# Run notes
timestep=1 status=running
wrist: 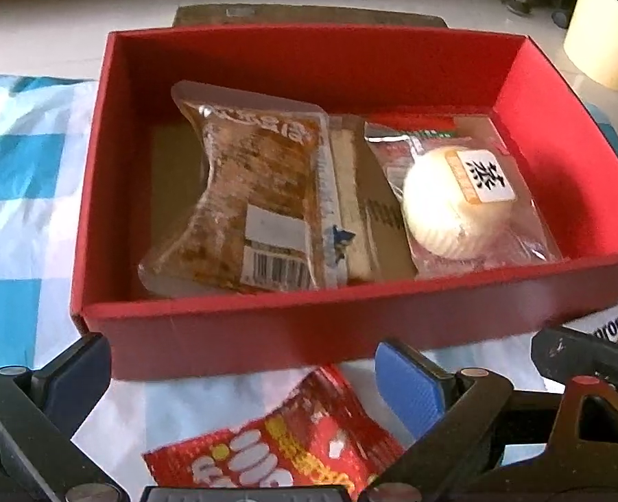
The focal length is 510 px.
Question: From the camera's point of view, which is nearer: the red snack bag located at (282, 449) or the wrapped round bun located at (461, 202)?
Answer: The red snack bag.

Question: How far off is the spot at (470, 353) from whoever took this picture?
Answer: 25.4 cm.

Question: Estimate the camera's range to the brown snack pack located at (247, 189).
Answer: 23.6 cm.

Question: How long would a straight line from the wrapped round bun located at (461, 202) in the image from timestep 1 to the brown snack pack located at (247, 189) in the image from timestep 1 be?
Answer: 10.2 cm.

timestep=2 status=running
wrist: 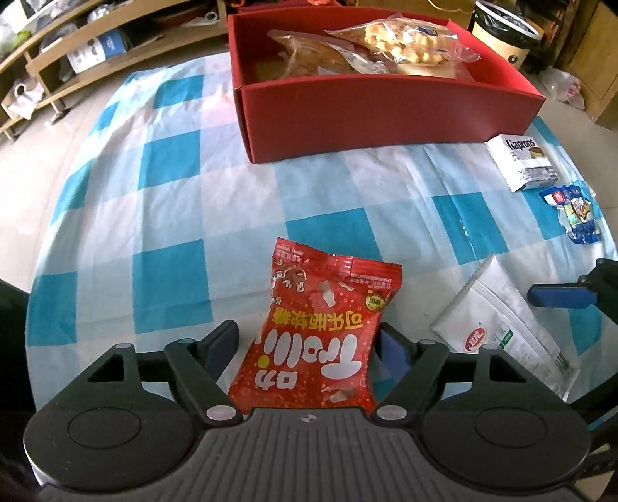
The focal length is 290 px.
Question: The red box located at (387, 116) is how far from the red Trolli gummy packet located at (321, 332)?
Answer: 15.6 cm.

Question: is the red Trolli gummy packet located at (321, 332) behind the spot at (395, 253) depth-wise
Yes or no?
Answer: No.

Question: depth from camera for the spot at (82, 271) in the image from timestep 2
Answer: 16.7 cm.

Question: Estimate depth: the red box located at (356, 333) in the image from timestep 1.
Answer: 21.1 cm.

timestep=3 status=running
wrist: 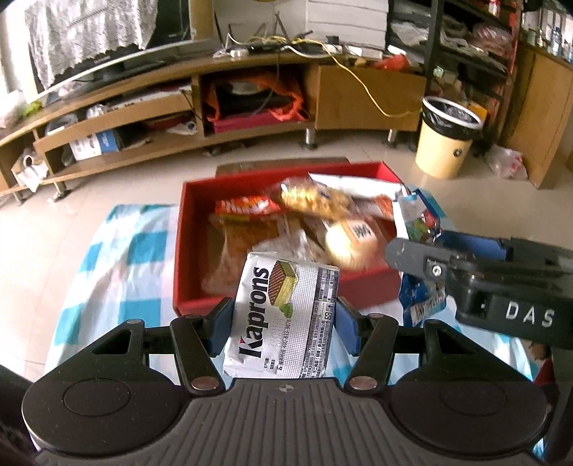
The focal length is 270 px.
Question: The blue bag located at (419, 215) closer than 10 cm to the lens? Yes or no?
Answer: No.

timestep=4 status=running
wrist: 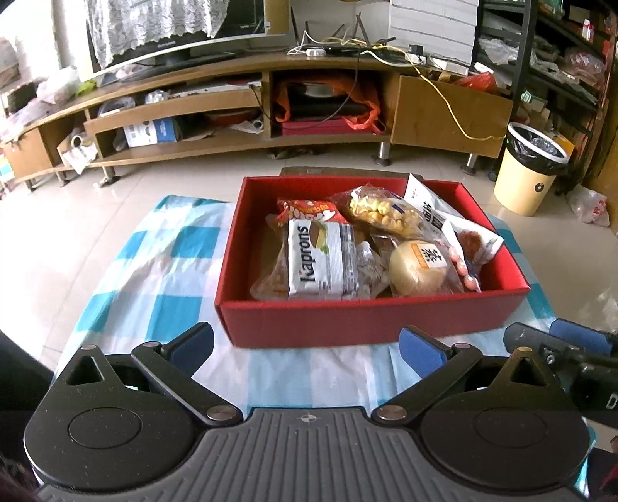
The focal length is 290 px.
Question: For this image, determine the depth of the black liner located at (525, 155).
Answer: 69.0 cm.

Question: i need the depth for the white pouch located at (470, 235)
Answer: 27.1 cm.

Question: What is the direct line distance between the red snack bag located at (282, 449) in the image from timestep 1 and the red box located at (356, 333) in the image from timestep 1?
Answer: 5.7 cm.

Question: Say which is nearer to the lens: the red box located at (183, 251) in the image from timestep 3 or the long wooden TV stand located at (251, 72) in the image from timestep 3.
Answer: The red box.

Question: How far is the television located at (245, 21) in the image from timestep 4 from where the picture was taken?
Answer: 72.0 cm.

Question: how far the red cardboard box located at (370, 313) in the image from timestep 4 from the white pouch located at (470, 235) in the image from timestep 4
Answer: 15.2 cm.

